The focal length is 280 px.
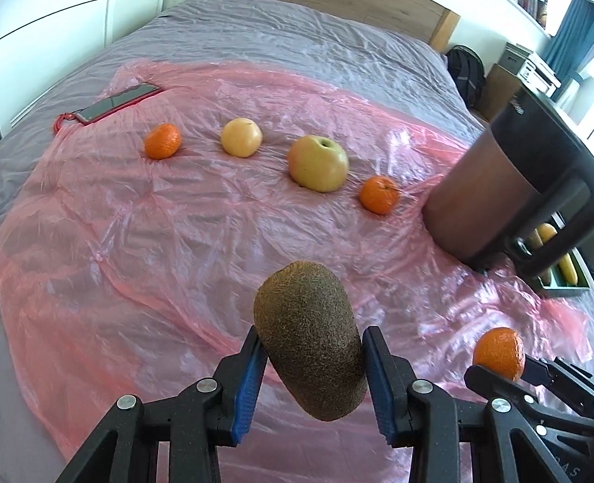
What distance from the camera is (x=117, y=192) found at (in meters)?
0.24

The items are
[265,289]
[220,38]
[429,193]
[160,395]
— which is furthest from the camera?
[220,38]

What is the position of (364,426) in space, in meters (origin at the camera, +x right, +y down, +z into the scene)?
(0.046, 0.130, 0.159)

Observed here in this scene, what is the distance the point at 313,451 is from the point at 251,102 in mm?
429

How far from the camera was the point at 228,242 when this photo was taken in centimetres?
23.5

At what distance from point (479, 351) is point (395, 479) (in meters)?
0.11

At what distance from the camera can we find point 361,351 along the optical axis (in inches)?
3.97

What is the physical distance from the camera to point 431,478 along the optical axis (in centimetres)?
3.7

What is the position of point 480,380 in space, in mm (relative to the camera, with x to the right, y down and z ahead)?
(112, 84, 127)

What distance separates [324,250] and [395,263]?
0.08 m

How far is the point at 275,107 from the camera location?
38.6cm

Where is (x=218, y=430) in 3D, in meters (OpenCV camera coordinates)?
(-0.022, 0.050, 0.060)

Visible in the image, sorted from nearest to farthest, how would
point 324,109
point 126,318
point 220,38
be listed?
1. point 126,318
2. point 324,109
3. point 220,38

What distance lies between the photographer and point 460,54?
1269mm

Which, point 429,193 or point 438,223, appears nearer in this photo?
point 438,223

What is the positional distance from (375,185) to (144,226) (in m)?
0.25

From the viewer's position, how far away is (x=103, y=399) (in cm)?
12.7

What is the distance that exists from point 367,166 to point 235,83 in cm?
26.6

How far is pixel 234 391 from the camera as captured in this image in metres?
0.07

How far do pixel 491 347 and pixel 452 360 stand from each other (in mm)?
88

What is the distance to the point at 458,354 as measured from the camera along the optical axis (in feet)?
0.69

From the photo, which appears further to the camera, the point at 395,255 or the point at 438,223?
the point at 438,223

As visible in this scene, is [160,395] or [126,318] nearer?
[160,395]
